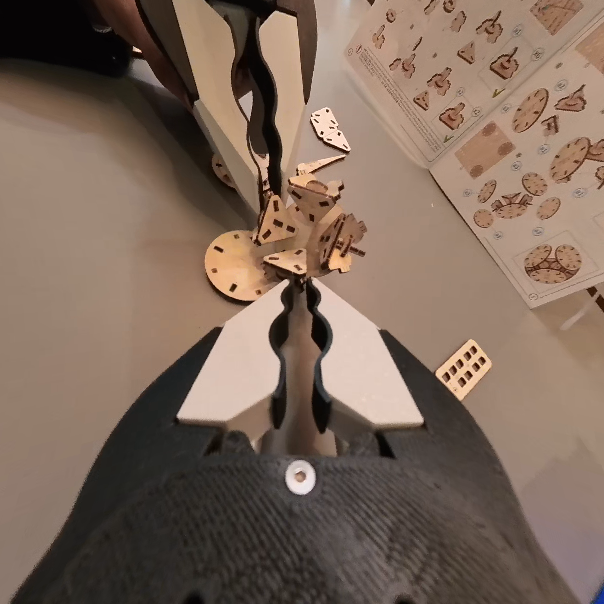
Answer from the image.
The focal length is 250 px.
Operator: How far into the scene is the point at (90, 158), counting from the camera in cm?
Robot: 17.5
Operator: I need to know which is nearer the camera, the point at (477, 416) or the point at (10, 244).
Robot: point at (10, 244)
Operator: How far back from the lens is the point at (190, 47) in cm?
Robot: 12.1
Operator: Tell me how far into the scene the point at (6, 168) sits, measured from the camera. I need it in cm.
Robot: 15.5
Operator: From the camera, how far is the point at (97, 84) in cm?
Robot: 20.1
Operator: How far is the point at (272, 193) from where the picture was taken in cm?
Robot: 15.5
